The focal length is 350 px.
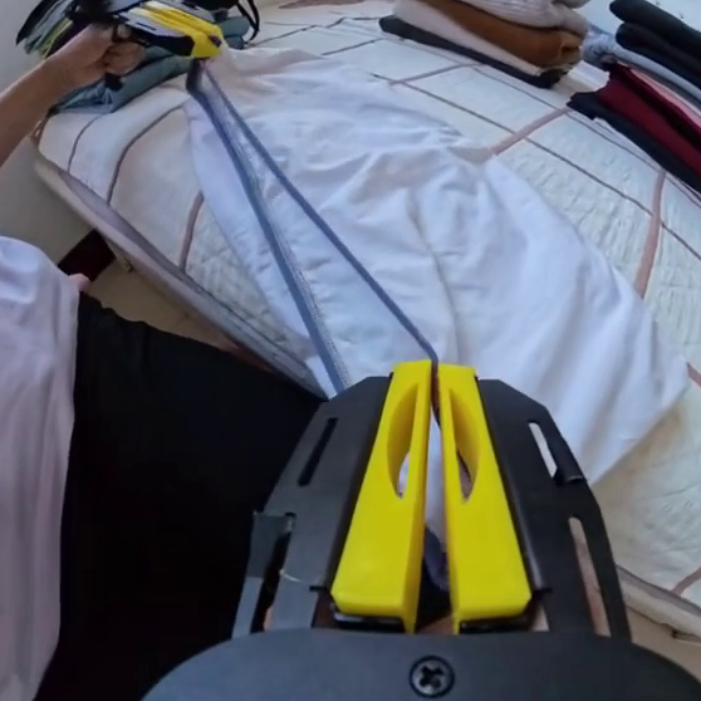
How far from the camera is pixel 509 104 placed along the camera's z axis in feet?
1.202

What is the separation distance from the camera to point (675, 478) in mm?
150

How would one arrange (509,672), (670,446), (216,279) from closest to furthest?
1. (509,672)
2. (670,446)
3. (216,279)

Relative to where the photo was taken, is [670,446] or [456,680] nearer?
[456,680]

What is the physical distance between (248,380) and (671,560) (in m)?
0.328

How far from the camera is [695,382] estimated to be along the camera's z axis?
0.560 feet

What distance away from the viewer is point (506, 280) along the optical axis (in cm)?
18.9

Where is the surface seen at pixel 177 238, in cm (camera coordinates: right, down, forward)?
(-15.8, -10.3, 30.5)

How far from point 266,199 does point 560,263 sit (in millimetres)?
210

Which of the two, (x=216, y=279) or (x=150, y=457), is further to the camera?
(x=216, y=279)

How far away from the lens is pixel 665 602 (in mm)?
161

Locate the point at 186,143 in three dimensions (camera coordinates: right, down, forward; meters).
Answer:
(-0.169, -0.204, 0.313)

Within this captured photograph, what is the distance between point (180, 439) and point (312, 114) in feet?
0.947

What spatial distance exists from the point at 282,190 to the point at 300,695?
28.5 cm

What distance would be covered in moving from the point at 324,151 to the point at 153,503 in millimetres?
269

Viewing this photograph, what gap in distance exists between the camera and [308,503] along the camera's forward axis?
2.97 inches

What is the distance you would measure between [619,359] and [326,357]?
162 mm

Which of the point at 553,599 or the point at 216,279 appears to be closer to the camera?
the point at 553,599

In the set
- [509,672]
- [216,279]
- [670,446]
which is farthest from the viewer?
[216,279]

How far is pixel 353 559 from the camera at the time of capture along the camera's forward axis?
6.2 cm

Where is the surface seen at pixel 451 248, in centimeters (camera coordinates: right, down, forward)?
(5.8, -6.4, 20.8)

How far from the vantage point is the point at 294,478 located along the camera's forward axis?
83 millimetres

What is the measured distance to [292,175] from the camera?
262 mm
